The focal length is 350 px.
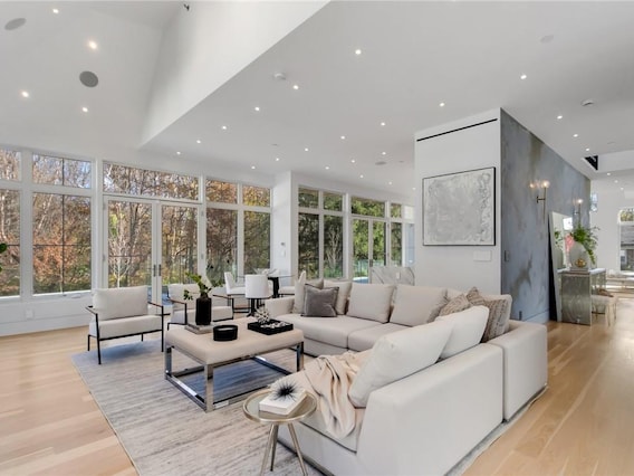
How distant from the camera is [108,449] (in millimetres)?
2329

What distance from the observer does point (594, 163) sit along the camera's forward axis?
8.26 meters

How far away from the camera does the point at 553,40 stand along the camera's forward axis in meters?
3.14

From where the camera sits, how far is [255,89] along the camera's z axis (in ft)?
13.9

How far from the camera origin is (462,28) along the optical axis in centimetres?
300

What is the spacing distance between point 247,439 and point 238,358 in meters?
0.76

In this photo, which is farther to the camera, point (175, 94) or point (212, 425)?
point (175, 94)

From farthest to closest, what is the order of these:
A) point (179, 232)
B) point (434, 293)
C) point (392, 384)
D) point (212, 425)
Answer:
point (179, 232)
point (434, 293)
point (212, 425)
point (392, 384)

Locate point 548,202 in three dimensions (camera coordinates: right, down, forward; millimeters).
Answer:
(4353, -660, 6438)

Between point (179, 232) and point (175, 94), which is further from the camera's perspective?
point (179, 232)

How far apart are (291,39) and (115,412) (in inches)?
140

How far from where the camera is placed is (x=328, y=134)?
19.1 feet

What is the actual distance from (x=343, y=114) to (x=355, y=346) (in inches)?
126

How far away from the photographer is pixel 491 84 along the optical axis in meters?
3.95

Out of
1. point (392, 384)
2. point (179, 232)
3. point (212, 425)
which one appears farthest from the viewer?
point (179, 232)

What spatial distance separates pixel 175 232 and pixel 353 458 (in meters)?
6.39

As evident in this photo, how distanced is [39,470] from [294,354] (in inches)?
104

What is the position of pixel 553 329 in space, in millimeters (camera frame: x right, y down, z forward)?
(3885, 1497, 5636)

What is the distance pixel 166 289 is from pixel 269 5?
5.57 metres

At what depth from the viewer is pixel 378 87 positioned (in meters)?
4.07

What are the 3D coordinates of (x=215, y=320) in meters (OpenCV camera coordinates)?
(-1.45, 1.18, 4.99)

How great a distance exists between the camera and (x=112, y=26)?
5.06m

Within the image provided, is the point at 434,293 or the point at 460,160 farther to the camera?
the point at 460,160
